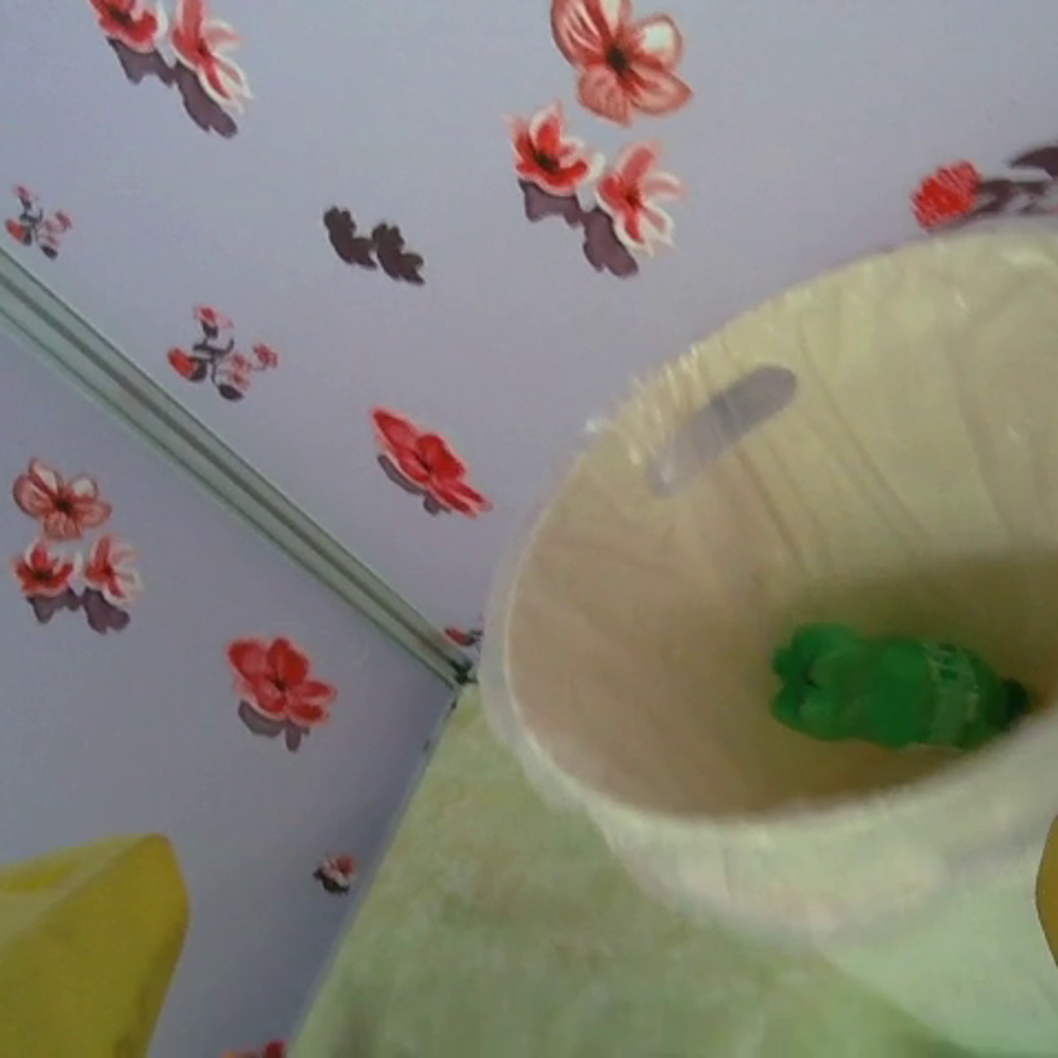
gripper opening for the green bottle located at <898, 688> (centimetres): 5.7
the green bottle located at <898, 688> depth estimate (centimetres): 42.5
